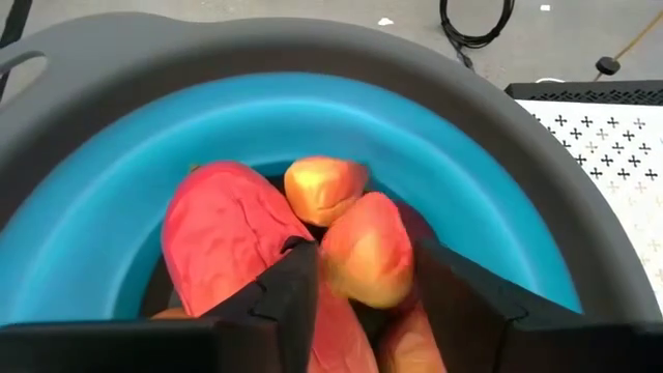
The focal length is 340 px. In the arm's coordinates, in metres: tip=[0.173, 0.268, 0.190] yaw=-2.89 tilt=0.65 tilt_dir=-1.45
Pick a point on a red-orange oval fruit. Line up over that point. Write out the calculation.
Red-orange oval fruit: pixel (325, 180)
Going straight down, the gripper lands at: (365, 248)
Gap right in the picture ≈ -0.013 m
Gap up in the picture ≈ 0.027 m
Picture right, in the arm's axes = (cos(yaw), sin(yaw)) = (cos(-2.89), sin(-2.89)) = (-0.969, -0.249)
Picture up, in the arm's axes = (-sin(yaw), cos(yaw)) = (0.249, -0.969)
Move = gap right × picture right + gap up × picture up = -0.013 × (-0.969, -0.249) + 0.027 × (0.249, -0.969) = (0.019, -0.023) m
Goal = tip + move = (0.173, 0.268) + (0.019, -0.023) = (0.192, 0.245) m
Length of the move = √(0.019² + (-0.023)²) = 0.030 m
Already lined up (within 0.02 m)? 0.030 ≥ 0.02, so no
